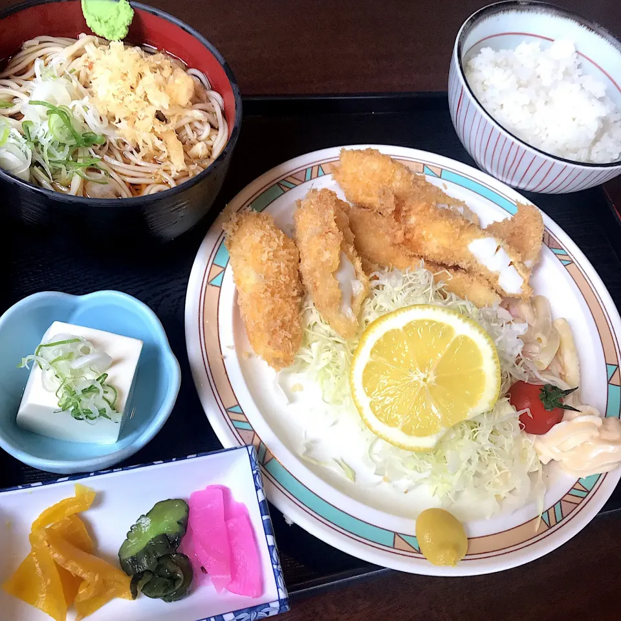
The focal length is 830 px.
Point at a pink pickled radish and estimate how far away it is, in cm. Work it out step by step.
Pixel: (210, 535)
Opposite edges: (202, 490), (220, 590)
Size in the image = sqrt((220 - 202)^2 + (590 - 490)^2) = 102 px
Actual size ≈ 4.6 cm
Distance from the camera = focal length * actual size / size in the image = 830 * 4.6 / 102 = 37.4 cm
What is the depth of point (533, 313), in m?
0.485
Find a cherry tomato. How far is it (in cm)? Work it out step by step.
Pixel: (539, 405)
Opposite edges: (509, 395), (576, 411)
Size in the image = sqrt((576 - 509)^2 + (411 - 395)^2) = 69 px
Actual size ≈ 3.7 cm
Distance from the camera = focal length * actual size / size in the image = 830 * 3.7 / 69 = 44.5 cm
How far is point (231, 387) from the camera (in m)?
0.422
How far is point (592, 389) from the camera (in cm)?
47.2
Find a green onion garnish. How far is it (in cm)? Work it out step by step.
Pixel: (76, 378)
Opposite edges: (44, 343), (118, 421)
Size in the image = sqrt((118 - 44)^2 + (421 - 343)^2) = 108 px
Actual size ≈ 4.8 cm
Distance from the camera = focal length * actual size / size in the image = 830 * 4.8 / 108 = 36.9 cm
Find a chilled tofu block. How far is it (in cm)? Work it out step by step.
Pixel: (63, 421)
Opposite edges: (35, 433), (134, 338)
Size in the image = sqrt((134 - 35)^2 + (433 - 338)^2) = 137 px
Actual size ≈ 6.3 cm
Distance from the camera = focal length * actual size / size in the image = 830 * 6.3 / 137 = 38.2 cm
